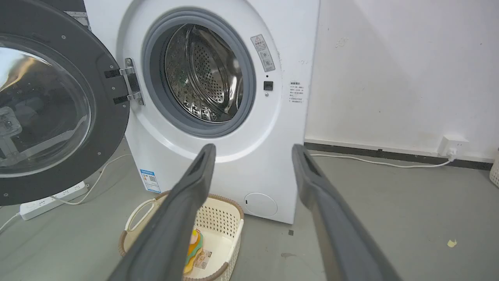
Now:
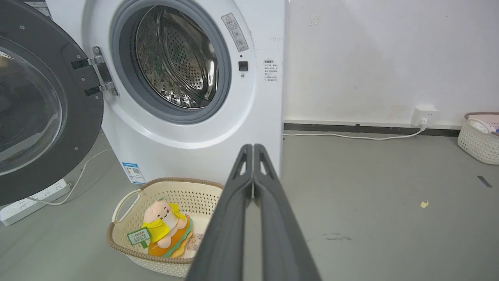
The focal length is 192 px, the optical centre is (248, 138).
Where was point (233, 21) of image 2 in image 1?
[262, 42]
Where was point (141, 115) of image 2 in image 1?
[163, 125]
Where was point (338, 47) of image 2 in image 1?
[364, 69]
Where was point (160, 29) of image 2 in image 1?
[188, 44]
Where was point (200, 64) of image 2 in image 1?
[223, 79]
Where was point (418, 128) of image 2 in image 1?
[446, 159]
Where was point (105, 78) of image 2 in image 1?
[134, 88]
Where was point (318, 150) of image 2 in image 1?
[336, 173]
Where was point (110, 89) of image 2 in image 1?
[137, 99]
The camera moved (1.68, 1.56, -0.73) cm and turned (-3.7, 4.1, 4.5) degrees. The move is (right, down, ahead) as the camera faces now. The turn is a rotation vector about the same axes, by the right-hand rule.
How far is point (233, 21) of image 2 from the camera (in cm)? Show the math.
Same point in image 1: (262, 42)
Lens distortion: small
With the camera's turn undone = (262, 42) rotated by (3.7, -4.1, -4.5) degrees = (240, 26)
Parallax in x = 240 − 233 = 7 px, too small to triangulate
Depth ≈ 41.1 cm
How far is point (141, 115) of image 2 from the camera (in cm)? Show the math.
Same point in image 1: (163, 125)
Lens distortion: small
With the camera's turn undone = (163, 125) rotated by (3.7, -4.1, -4.5) degrees = (144, 119)
Parallax in y = 119 − 115 = 4 px, too small to triangulate
Depth ≈ 60.4 cm
